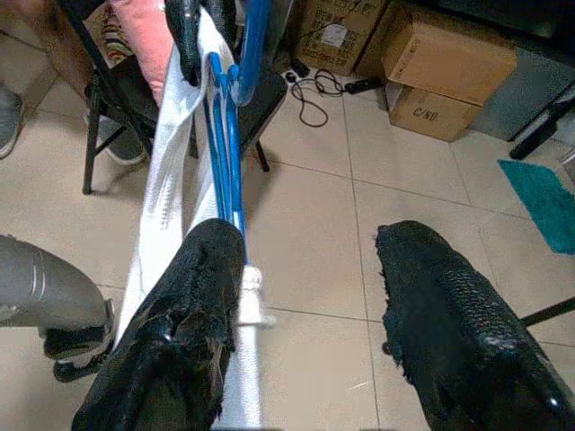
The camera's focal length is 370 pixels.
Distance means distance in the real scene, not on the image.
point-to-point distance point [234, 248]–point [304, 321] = 956 mm
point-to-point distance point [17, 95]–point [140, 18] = 784 mm
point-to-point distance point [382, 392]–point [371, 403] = 42 mm
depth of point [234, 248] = 85 mm
